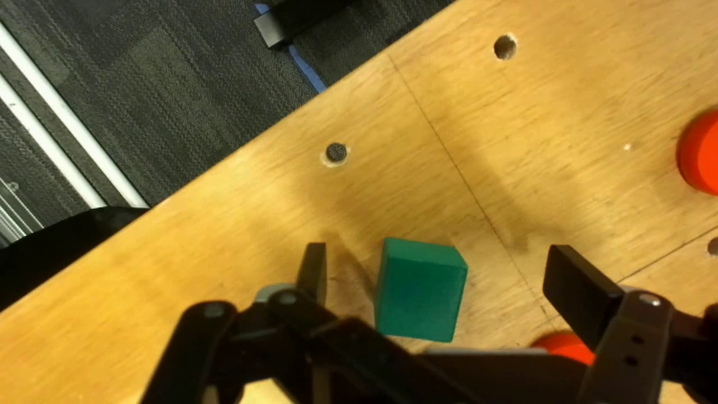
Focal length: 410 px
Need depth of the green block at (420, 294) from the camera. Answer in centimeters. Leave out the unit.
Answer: 16
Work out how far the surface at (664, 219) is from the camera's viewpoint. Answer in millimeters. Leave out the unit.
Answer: 180
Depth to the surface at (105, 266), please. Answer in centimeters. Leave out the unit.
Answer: 18
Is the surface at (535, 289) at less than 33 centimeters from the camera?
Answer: Yes.
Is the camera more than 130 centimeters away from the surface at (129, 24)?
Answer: No.
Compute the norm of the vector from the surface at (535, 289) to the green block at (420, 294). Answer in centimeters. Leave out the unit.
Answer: 6
